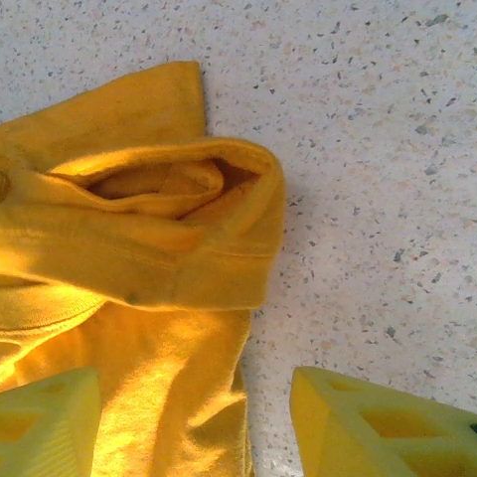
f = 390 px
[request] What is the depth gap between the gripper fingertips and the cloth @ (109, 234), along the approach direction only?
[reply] approx. 0.087 metres
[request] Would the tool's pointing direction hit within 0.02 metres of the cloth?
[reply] nope
